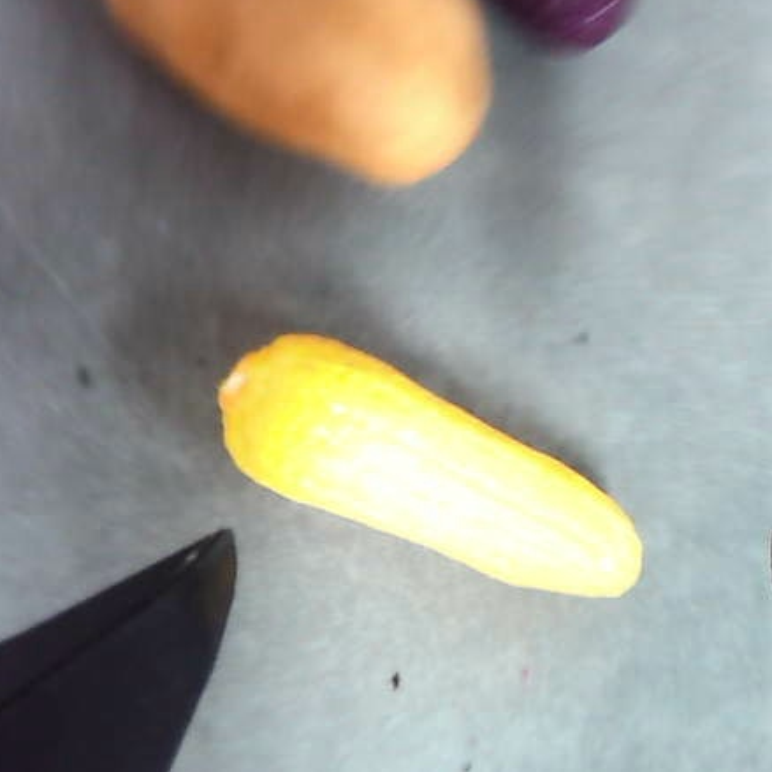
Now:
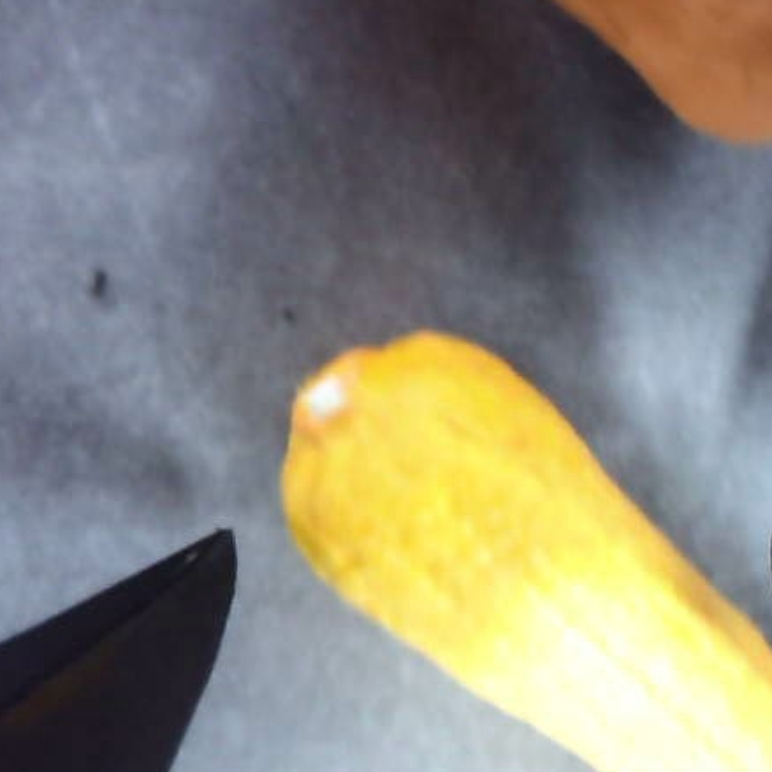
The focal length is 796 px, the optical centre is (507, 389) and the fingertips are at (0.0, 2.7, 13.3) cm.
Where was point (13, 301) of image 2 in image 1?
[35, 400]
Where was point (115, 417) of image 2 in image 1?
[113, 453]
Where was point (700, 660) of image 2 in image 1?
[508, 467]
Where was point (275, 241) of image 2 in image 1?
[179, 320]
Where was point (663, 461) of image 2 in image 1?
[469, 383]
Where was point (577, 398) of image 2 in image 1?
[399, 358]
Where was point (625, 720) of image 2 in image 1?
[473, 512]
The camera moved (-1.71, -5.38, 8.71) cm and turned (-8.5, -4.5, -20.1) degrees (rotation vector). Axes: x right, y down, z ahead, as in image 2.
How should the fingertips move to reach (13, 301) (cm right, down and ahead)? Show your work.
In image 1: (35, 400)
Lens distortion: small
Corrected for the turn = (35, 400) rotated by (8.5, 4.5, 20.1) degrees = (149, 135)
Shift in y = 135 − 301 = -166 px
Pixels from centre = 135 − 389 = -254 px
Depth = (focal length × move down − pixels from centre × move ahead) / shift = (796 × (-5.38) − (-254) × 8.71) / (-166) = (-4282.48 − (-2212.34)) / (-166) = -2070.14 / (-166) = 12.5 cm
Right of the camera = (x − centre x) × depth / focal length = (13 − 507) × 12.5 / 796 = -7.8 cm
Down from the camera = (y − centre y) × depth / focal length = (301 − 389) × 12.5 / 796 = -1.4 cm
From the fingertips = (right, down, depth) − fingertips = (-7.8, -1.4, 12.5) − (0.0, 2.7, 13.3) = (-7.8, -4.1, -0.8) cm
Between the fingers? no
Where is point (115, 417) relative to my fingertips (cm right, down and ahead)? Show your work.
In image 1: (113, 453)
Lens distortion: small
Corrected for the turn = (113, 453) rotated by (8.5, 4.5, 20.1) degrees = (205, 211)
Shift in y = 211 − 417 = -206 px
Pixels from centre = 211 − 389 = -178 px
Depth = (focal length × move down − pixels from centre × move ahead) / shift = (796 × (-5.38) − (-178) × 8.71) / (-206) = (-4282.48 − (-1550.38)) / (-206) = -2732.1 / (-206) = 13.3 cm
Right of the camera = (x − centre x) × depth / focal length = (115 − 507) × 13.3 / 796 = -6.5 cm
Down from the camera = (y − centre y) × depth / focal length = (417 − 389) × 13.3 / 796 = 0.5 cm
From the fingertips = (right, down, depth) − fingertips = (-6.5, 0.5, 13.3) − (0.0, 2.7, 13.3) = (-6.5, -2.2, 0.0) cm
Between the fingers? no
